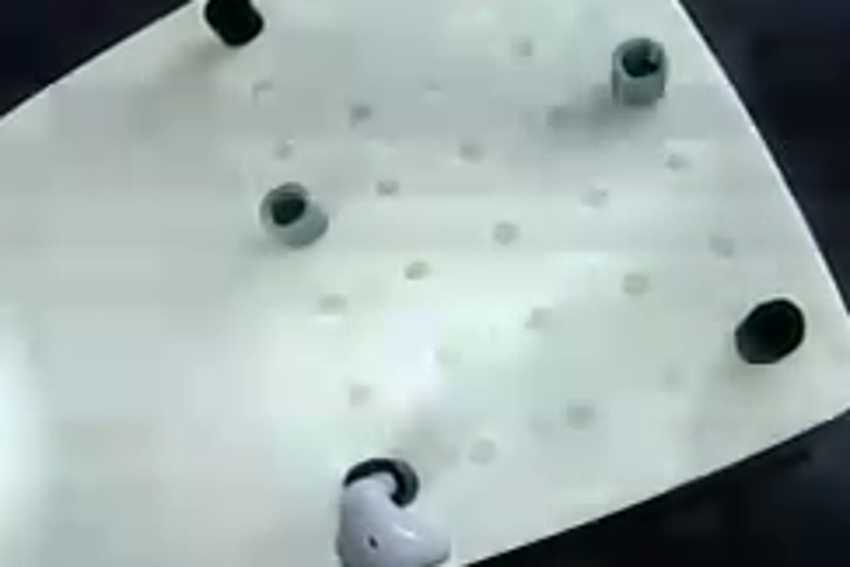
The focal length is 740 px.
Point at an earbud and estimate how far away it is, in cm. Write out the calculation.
Pixel: (386, 533)
Edge pixels: (336, 547), (414, 508)
Size in the image = sqrt((414 - 336)^2 + (547 - 508)^2) = 87 px
Physical size: about 1.4 cm
Depth = focal length * physical size / size in the image = 740 * 1.4 / 87 = 11.9 cm
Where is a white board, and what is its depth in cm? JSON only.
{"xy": [508, 222], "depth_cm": 15.0}
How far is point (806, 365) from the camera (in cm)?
13.0
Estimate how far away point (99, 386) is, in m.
0.168
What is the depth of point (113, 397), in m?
0.166
